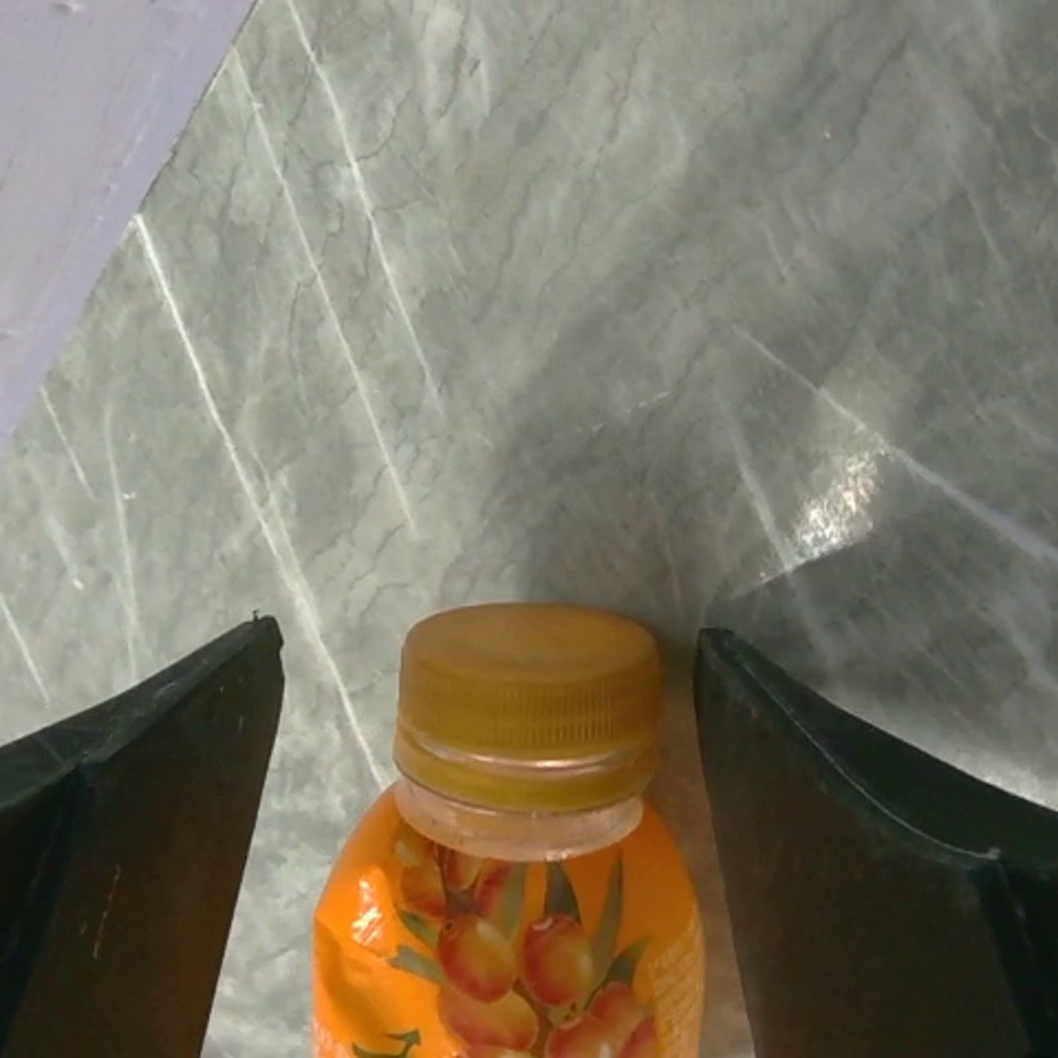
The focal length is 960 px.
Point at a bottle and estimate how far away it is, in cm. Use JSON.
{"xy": [508, 935], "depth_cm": 13.2}
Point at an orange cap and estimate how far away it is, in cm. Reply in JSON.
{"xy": [527, 732], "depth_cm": 13.2}
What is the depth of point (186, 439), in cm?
21.4
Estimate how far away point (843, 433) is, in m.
0.13
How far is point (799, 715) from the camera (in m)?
0.10
